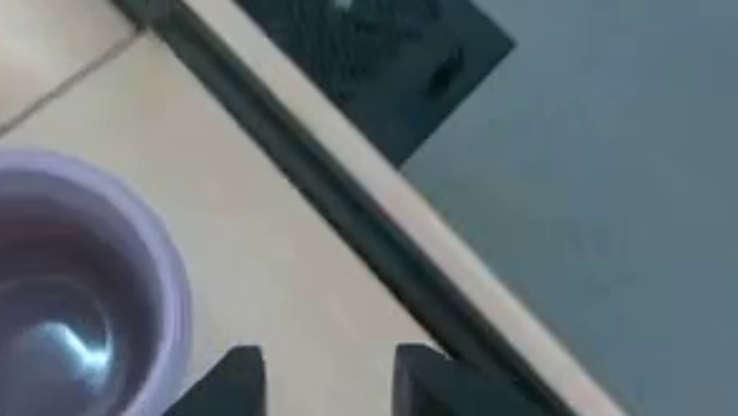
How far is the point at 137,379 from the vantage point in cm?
19.5

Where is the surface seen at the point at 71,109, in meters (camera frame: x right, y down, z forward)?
(-0.116, -0.038, 0.307)

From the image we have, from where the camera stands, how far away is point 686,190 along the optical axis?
4.905 feet

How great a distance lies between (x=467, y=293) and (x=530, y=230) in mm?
1037

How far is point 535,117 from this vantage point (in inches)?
57.06

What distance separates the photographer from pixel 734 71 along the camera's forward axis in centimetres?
160.8

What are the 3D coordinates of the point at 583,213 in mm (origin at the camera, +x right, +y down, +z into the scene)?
(346, 10, 1419)

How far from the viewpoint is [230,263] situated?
30.9 cm

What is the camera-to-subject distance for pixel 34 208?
192 mm

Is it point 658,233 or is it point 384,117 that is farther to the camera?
point 658,233

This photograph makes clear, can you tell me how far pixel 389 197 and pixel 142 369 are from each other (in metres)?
0.189

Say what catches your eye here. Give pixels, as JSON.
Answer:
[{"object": "pale lavender ribbed mug", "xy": [13, 336]}]

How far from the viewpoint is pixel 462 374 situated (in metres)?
0.097

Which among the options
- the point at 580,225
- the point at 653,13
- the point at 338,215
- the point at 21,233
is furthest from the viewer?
the point at 653,13

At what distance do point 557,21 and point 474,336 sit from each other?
1266 mm

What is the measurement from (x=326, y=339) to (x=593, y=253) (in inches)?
45.35

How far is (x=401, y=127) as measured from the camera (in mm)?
713

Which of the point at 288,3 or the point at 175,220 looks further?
the point at 288,3
